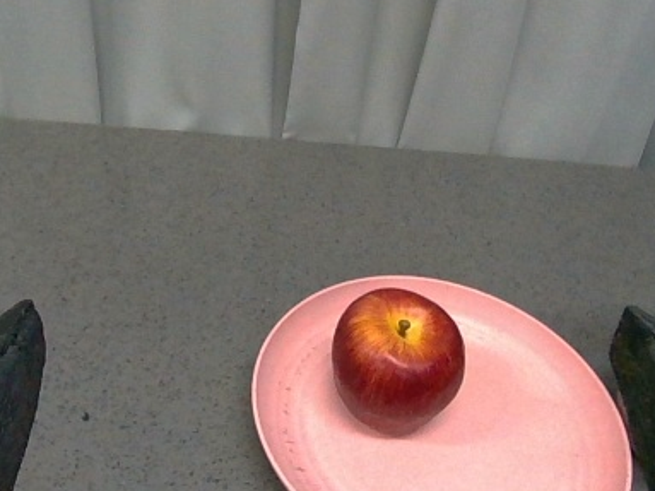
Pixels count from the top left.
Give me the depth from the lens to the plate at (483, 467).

42.7 cm

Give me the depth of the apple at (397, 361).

39.5 cm

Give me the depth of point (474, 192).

69.2 cm

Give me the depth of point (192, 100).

71.1 cm

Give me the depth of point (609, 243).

65.0 cm

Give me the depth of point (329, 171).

68.9 cm

